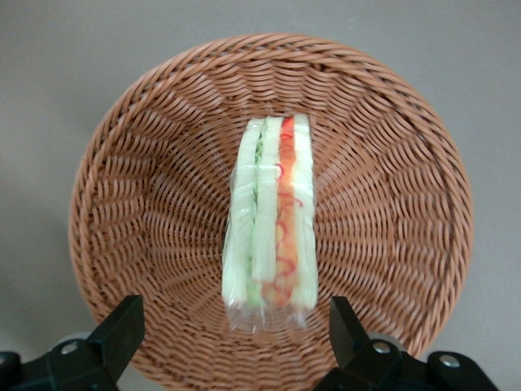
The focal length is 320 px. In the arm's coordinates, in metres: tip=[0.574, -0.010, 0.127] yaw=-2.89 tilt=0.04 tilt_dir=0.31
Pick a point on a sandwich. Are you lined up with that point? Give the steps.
Sandwich: pixel (269, 229)
Spot straight below the gripper: (239, 300)
Offset right in the picture ~ 0.015 m
Offset up in the picture ~ 0.034 m
Picture right, in the arm's axes = (cos(yaw), sin(yaw)) = (cos(-2.89), sin(-2.89)) = (-0.969, -0.249)
Picture up, in the arm's axes = (-sin(yaw), cos(yaw)) = (0.249, -0.969)
Move = offset right * picture right + offset up * picture up = 0.015 * (-0.969, -0.249) + 0.034 * (0.249, -0.969) = (-0.006, -0.037) m
New position = tip + move = (0.574, -0.010) + (-0.006, -0.037) = (0.568, -0.047) m
Distance to move = sqrt((-0.006)**2 + (-0.037)**2) = 0.037 m
Lined up (within 0.02 m)? 0.037 >= 0.02, so no
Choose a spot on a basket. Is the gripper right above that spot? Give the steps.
Basket: pixel (146, 196)
Spot straight below the gripper: (239, 300)
Offset right in the picture ~ -0.090 m
Offset up in the picture ~ 0.038 m
Picture right, in the arm's axes = (cos(yaw), sin(yaw)) = (cos(-2.89), sin(-2.89)) = (-0.969, -0.249)
Picture up, in the arm's axes = (-sin(yaw), cos(yaw)) = (0.249, -0.969)
Move = offset right * picture right + offset up * picture up = -0.090 * (-0.969, -0.249) + 0.038 * (0.249, -0.969) = (0.097, -0.014) m
New position = tip + move = (0.574, -0.010) + (0.097, -0.014) = (0.671, -0.024) m
Distance to move = sqrt(0.097**2 + (-0.014)**2) = 0.098 m
Lined up (within 0.02 m)? 0.098 >= 0.02, so no
